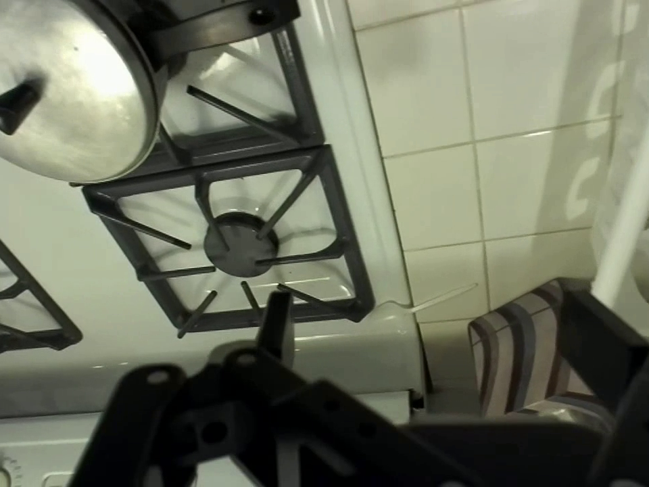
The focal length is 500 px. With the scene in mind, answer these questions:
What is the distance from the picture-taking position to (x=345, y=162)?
46.4cm

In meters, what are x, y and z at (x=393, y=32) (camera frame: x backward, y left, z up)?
(-0.382, -0.053, 0.163)

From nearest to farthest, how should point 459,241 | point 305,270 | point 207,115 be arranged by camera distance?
point 207,115
point 459,241
point 305,270

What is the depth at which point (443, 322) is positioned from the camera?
0.586m

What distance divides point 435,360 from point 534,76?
0.376 m

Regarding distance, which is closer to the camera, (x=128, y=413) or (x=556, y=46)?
(x=128, y=413)

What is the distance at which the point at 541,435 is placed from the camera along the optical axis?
9.2 centimetres

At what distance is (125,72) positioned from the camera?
1.063 ft

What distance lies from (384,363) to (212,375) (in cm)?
55.3

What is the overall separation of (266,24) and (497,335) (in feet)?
1.276

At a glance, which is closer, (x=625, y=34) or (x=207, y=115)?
(x=625, y=34)

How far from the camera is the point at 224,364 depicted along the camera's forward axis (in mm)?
115

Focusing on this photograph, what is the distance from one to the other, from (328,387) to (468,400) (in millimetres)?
617

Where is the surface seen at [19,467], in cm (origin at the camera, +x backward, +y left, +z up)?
(-59.4, 36.0, -26.4)

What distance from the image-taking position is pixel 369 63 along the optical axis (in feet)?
1.313

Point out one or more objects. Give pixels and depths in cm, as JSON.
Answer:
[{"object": "lid", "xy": [74, 63], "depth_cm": 32.1}]

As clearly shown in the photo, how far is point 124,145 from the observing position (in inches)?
14.34

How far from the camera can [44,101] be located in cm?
34.3
